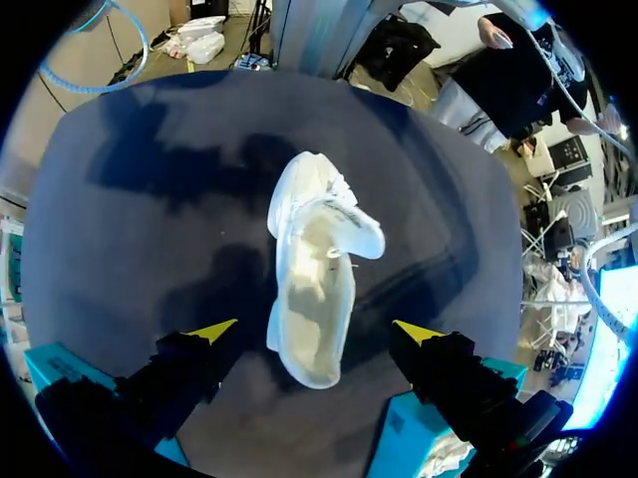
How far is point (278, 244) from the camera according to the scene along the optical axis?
0.228 m

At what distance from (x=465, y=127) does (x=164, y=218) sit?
110.5 cm

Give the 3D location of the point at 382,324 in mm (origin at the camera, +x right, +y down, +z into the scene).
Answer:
(106, 131, 314)

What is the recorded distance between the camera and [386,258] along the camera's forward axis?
0.330 meters

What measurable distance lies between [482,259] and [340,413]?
466mm

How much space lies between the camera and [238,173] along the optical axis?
0.292m

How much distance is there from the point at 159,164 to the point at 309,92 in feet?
1.028

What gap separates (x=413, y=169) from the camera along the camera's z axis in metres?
0.373

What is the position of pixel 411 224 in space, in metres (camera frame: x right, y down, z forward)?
(0.169, -0.035, 0.352)

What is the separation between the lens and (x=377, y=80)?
4.672ft

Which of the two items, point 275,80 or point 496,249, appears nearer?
point 275,80

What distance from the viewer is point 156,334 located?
0.751ft

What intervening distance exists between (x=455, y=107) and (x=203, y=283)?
1026 mm

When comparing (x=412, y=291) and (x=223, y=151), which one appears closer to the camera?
(x=223, y=151)

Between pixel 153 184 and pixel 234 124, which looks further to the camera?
pixel 234 124

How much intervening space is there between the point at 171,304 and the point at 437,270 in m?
0.455

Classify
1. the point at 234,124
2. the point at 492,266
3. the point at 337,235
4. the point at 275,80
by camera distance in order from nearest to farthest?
the point at 337,235 < the point at 234,124 < the point at 275,80 < the point at 492,266

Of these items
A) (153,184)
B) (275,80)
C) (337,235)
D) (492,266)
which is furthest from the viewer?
(492,266)

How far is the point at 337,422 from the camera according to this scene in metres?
0.272

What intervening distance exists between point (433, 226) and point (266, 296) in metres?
0.325

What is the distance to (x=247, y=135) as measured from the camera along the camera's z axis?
0.302 m

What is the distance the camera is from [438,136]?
1.365ft

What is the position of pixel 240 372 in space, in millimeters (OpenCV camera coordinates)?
(-113, 190, 254)
